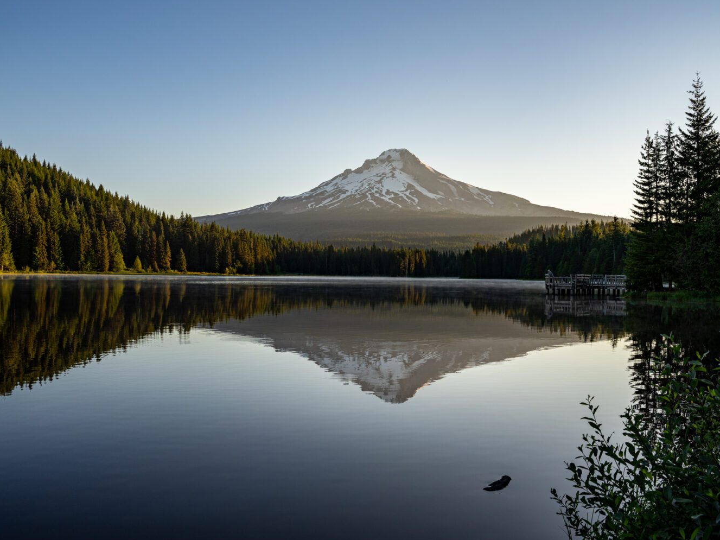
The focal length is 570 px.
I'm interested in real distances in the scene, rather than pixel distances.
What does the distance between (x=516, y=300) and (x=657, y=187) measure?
18.6 meters

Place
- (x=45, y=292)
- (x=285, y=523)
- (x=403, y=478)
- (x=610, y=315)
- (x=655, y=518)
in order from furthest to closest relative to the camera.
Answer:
(x=45, y=292), (x=610, y=315), (x=403, y=478), (x=285, y=523), (x=655, y=518)

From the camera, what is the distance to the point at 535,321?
115 ft

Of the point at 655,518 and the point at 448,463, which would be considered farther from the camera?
the point at 448,463

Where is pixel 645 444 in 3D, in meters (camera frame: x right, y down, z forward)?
(2.65, 1.61, 5.26)

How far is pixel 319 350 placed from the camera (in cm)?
2108

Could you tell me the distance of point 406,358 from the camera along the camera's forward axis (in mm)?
19845

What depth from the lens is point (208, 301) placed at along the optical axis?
46435 millimetres

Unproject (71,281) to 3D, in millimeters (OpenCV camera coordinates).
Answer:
(-38984, 1641, 78499)

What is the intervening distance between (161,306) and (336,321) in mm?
14258

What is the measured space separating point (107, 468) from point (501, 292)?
2811 inches

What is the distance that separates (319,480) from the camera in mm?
8263

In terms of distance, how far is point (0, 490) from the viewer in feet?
25.4

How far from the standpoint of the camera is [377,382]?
50.8 ft

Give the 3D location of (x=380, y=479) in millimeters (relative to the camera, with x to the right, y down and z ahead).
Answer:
(295, 3057, 8362)

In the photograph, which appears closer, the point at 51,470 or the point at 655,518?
the point at 655,518

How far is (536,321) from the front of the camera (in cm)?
3536

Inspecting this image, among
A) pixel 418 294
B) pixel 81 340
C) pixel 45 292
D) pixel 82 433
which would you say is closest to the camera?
pixel 82 433

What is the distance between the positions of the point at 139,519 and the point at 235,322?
78.4 feet

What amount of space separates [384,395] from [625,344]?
14.8 meters

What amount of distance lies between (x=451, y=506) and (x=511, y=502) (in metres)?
0.88

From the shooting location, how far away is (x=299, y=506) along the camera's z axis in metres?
7.41
